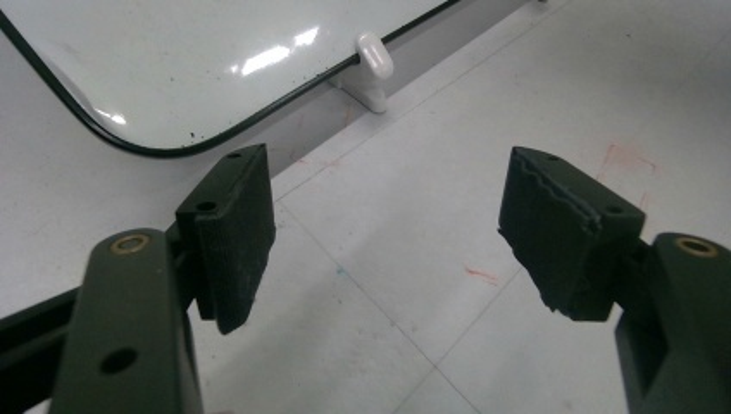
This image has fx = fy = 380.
Prompt: Depth estimate for pixel (347,332), please. Answer in cm.
Response: approximately 13.7 centimeters

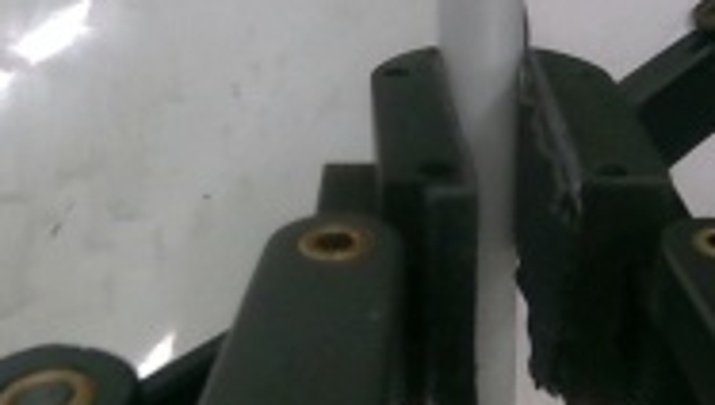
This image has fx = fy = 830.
Prompt: Depth estimate for pixel (112,261), please. Answer in cm.
Response: approximately 18.6 centimeters

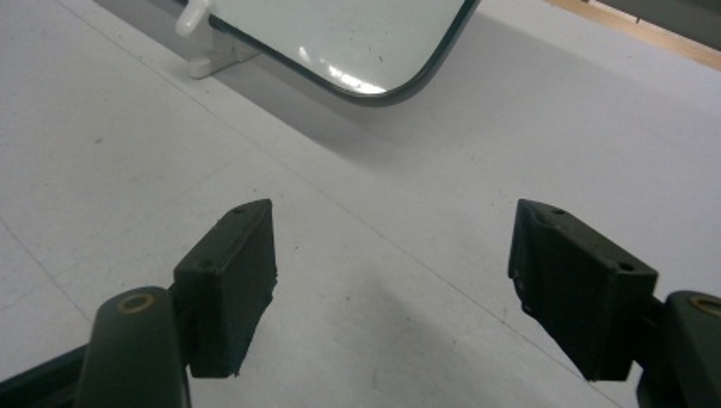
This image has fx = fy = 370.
Prompt: Depth estimate for pixel (96,82), please. Answer in cm.
Response: approximately 18.8 centimeters

